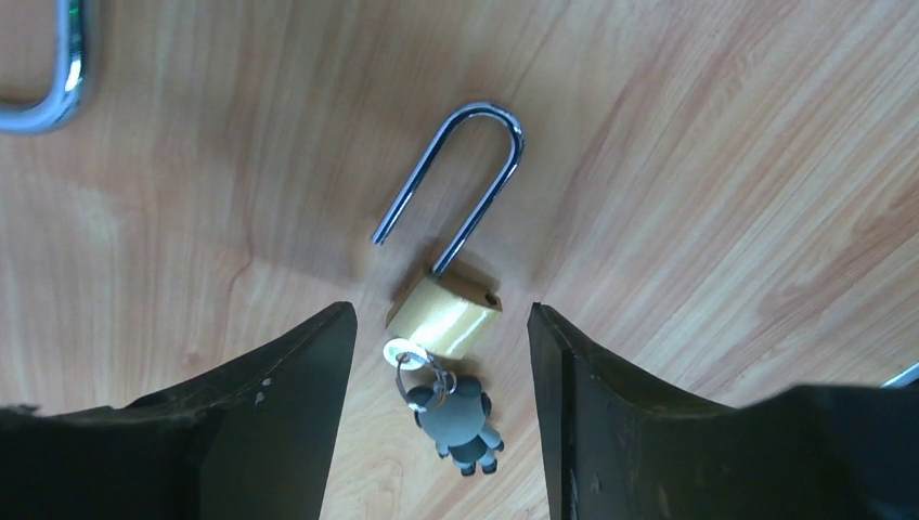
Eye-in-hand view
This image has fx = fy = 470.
Input: How far should you strafe to line up with the brass padlock at column 444, row 313? Tell me briefly.
Output: Just about 0.3 centimetres to the right.
